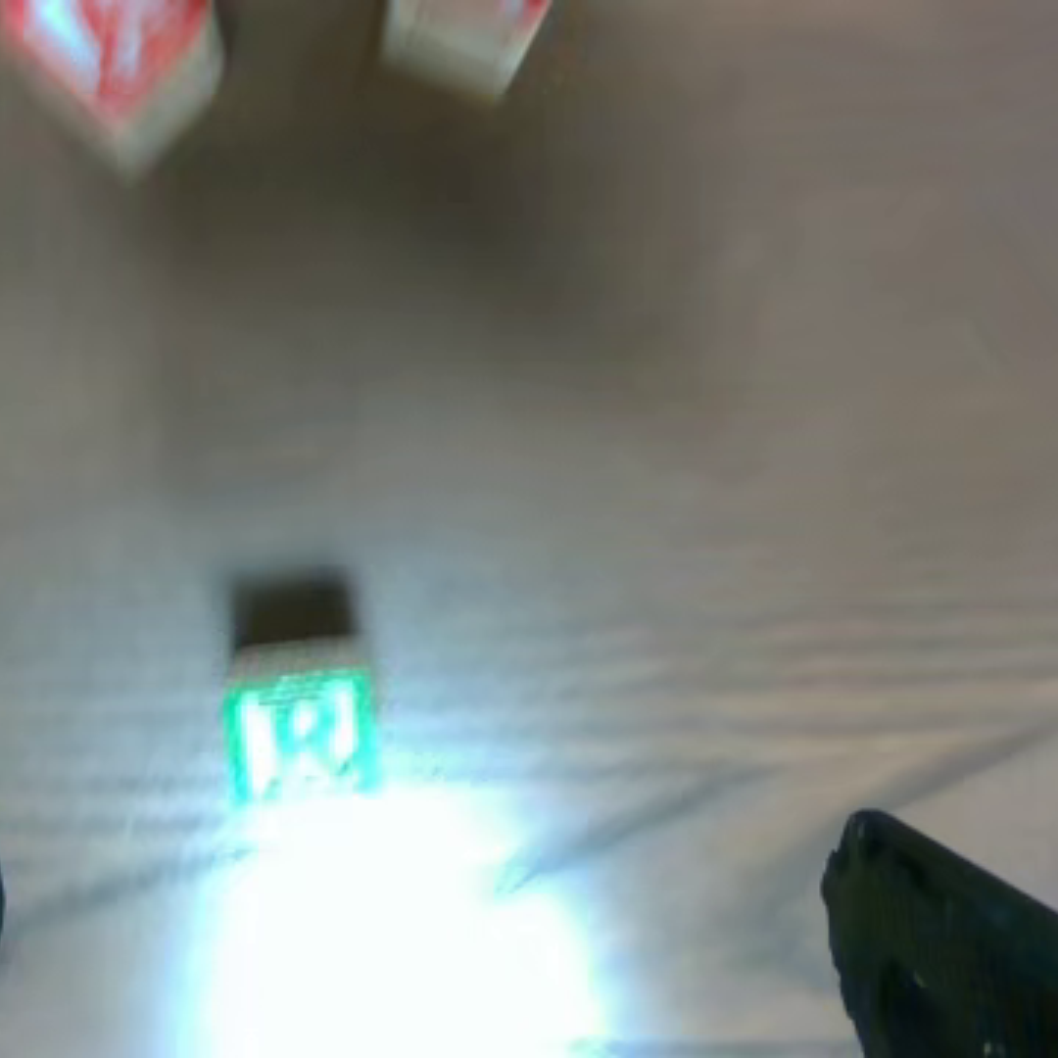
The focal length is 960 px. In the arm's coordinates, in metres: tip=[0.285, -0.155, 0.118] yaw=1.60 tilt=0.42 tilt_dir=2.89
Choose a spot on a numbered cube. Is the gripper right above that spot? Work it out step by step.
Numbered cube: at (298, 700)
Spot straight below the gripper: (342, 665)
Error right in the picture ≈ -0.009 m
Error up in the picture ≈ -0.007 m
Picture right, in the arm's axes = (cos(yaw), sin(yaw)) = (cos(1.60), sin(1.60)) = (-0.029, 1.000)
Picture up, in the arm's axes = (-sin(yaw), cos(yaw)) = (-1.000, -0.029)
Move = error right × picture right + error up × picture up = -0.009 × (-0.029, 1.000) + (-0.007) × (-1.000, -0.029) = (0.007, -0.009) m
Goal = tip + move = (0.285, -0.155) + (0.007, -0.009) = (0.292, -0.164) m
Distance to move = √(0.007² + (-0.009)²) = 0.011 m
Lined up (within 0.02 m)? 0.011 < 0.02, so yes
